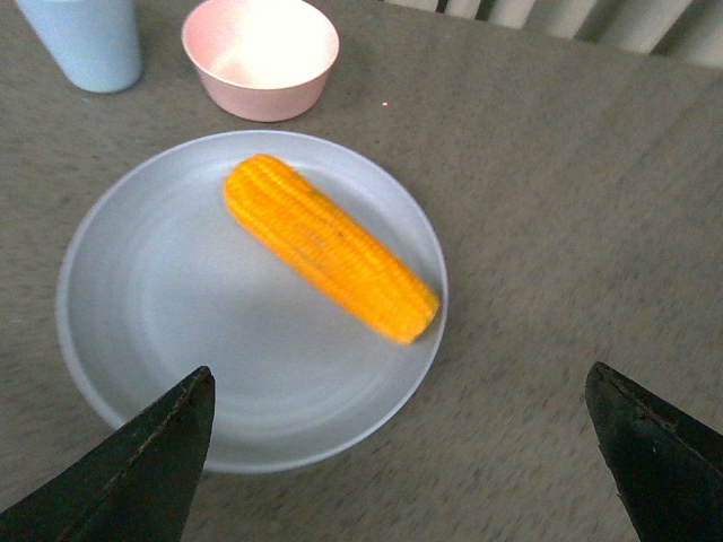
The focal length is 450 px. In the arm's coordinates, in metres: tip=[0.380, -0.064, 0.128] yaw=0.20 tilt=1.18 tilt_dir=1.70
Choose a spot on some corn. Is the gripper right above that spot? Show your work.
Corn: pixel (269, 198)
Spot straight below the gripper: (318, 511)
Gap right in the picture ≈ -0.047 m
Gap up in the picture ≈ 0.157 m
Picture right, in the arm's axes = (cos(yaw), sin(yaw)) = (cos(0.20), sin(0.20)) = (0.980, 0.199)
Picture up, in the arm's axes = (-sin(yaw), cos(yaw)) = (-0.199, 0.980)
Move = gap right × picture right + gap up × picture up = -0.047 × (0.980, 0.199) + 0.157 × (-0.199, 0.980) = (-0.077, 0.145) m
Target = tip + move = (0.380, -0.064) + (-0.077, 0.145) = (0.303, 0.081) m
Length of the move = √((-0.077)² + 0.145²) = 0.164 m
Lined up (within 0.02 m)? 0.164 ≥ 0.02, so no
